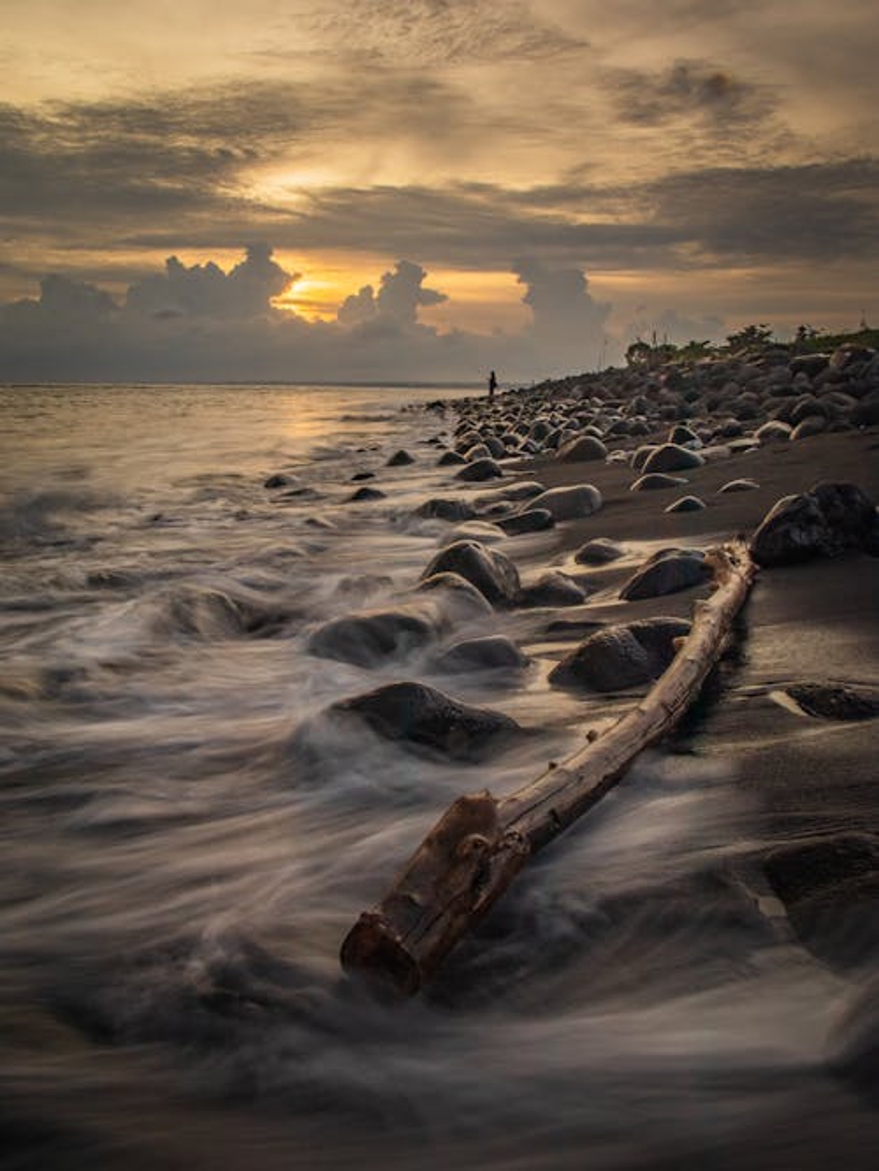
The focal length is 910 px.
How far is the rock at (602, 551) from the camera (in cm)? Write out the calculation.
Edges: (573, 559), (624, 551)
Actual size ≈ 37.3 cm
Size in the image = √((624 - 573)² + (559 - 551)²) = 52 px
Distance = focal length × actual size / size in the image = 910 × 37.3 / 52 = 652.8 cm
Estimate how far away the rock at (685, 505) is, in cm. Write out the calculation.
Edges: (664, 510), (705, 504)
Actual size ≈ 35.2 cm
Size in the image = √((705 - 664)² + (510 - 504)²) = 41 px
Distance = focal length × actual size / size in the image = 910 × 35.2 / 41 = 781.3 cm
